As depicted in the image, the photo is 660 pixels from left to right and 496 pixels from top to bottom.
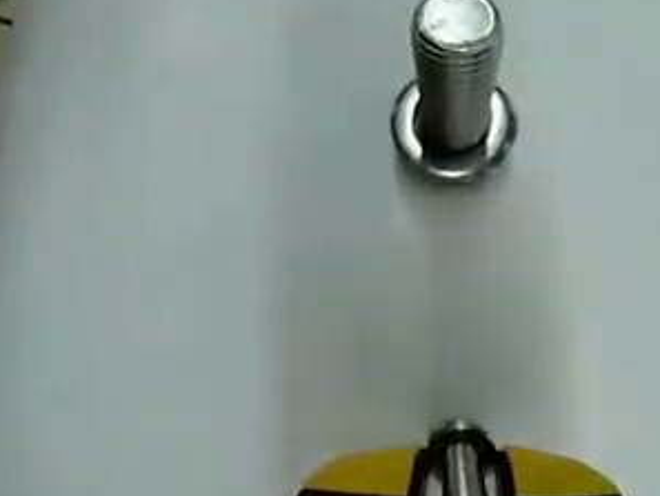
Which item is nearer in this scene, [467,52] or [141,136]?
[467,52]

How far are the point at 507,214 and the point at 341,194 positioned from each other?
0.054 m

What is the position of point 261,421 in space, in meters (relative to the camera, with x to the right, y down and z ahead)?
(-0.024, 0.056, 0.146)

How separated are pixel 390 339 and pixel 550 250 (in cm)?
5.7

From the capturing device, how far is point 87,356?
0.169 meters

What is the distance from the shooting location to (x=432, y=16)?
85mm

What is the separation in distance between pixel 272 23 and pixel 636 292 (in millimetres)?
167

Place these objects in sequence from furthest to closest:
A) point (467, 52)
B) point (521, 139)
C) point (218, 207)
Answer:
1. point (218, 207)
2. point (521, 139)
3. point (467, 52)

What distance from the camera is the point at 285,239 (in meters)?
0.155

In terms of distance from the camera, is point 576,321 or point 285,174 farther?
point 285,174

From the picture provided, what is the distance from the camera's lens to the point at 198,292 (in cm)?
16.0

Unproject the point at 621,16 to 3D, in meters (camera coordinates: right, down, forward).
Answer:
(0.107, -0.091, 0.140)

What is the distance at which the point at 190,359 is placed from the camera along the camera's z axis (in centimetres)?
15.6

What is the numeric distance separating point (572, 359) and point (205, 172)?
13.9cm

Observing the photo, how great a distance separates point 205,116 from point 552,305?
0.460ft

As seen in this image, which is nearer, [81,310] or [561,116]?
[561,116]

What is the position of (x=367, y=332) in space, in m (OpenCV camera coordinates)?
(0.011, 0.026, 0.143)

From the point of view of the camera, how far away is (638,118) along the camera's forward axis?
13.2 centimetres

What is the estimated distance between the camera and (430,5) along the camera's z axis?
8.5 cm

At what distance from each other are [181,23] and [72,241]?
0.103m

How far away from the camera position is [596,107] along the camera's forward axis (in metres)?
0.137

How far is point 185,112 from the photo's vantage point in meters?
0.176

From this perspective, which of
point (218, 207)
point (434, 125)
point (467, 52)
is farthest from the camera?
point (218, 207)
